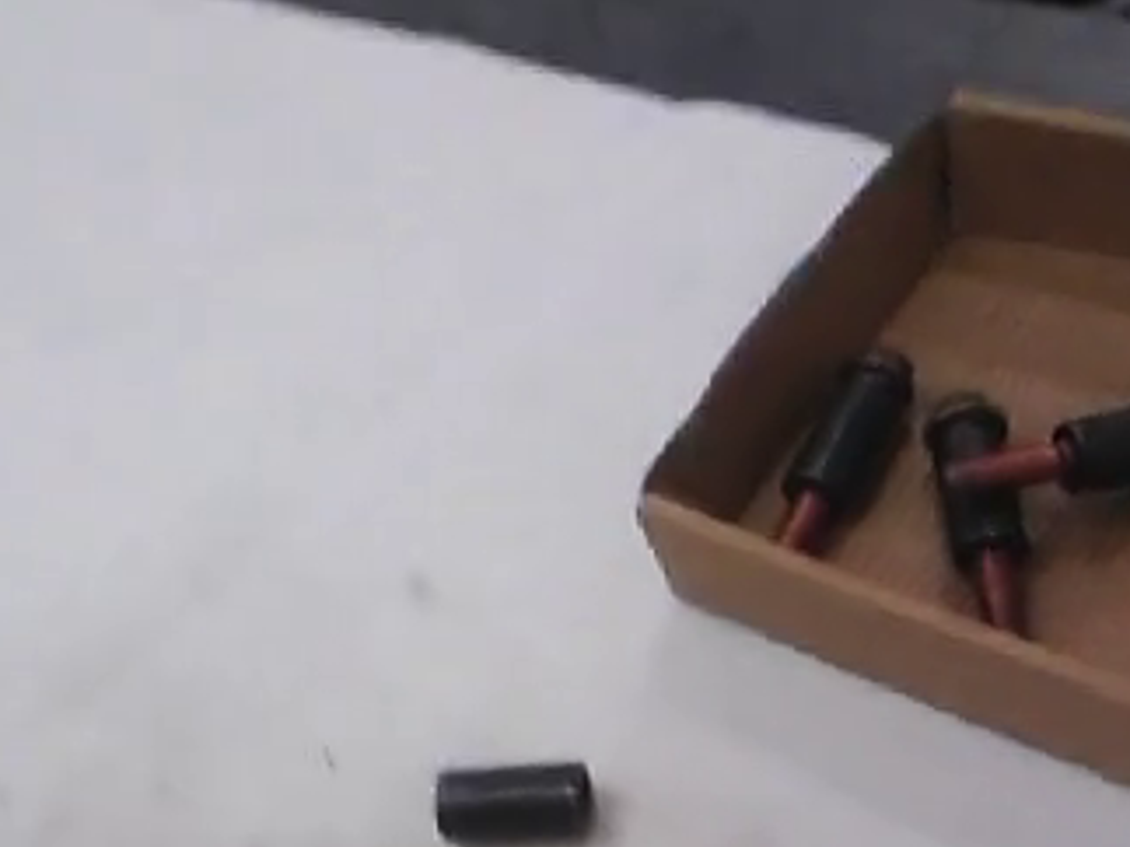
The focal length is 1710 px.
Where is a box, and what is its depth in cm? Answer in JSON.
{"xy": [1002, 659], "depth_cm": 35.2}
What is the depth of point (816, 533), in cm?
41.7
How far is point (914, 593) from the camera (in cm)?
40.6
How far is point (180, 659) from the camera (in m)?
0.456
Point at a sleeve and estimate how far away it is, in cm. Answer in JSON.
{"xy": [516, 806], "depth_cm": 38.8}
